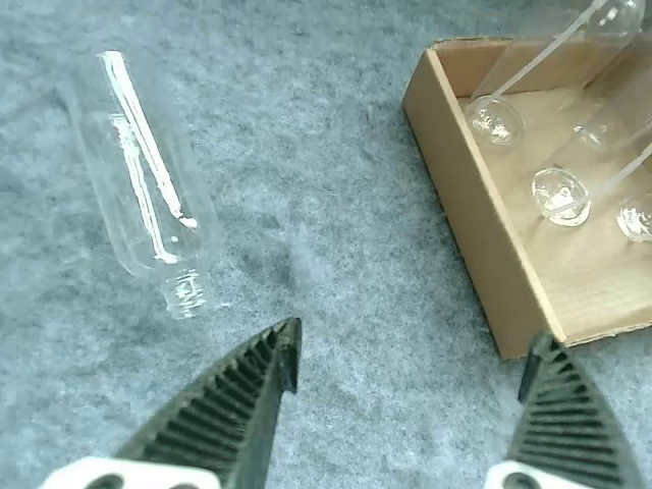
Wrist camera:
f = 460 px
Work out how far the bottle located at (148, 214) is from the camera's viewpoint. (in cm) Digits only.
20.7
What's the z-distance of pixel (595, 249) from the camera? (in cm) Digits only.
25.5
What's the camera depth reading for the cardboard box located at (479, 246)? (in cm) Digits only.
21.7
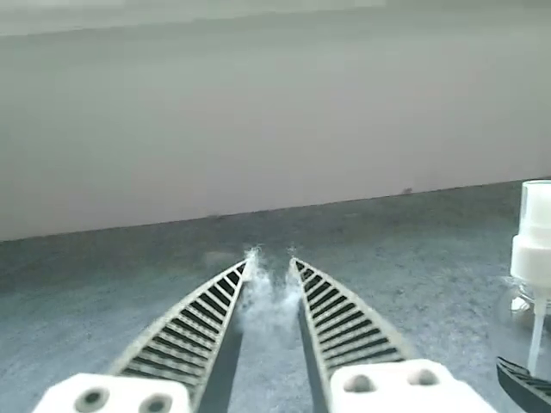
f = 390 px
Work out how far pixel (323, 185) is from the camera's viewpoint. (in cm) Digits only.
51.7
What's the z-distance of the held bottle located at (533, 258) from the camera? (in cm) Digits only.
18.0
What's the camera depth reading for pixel (471, 126)? (in cm) Digits only.
50.1
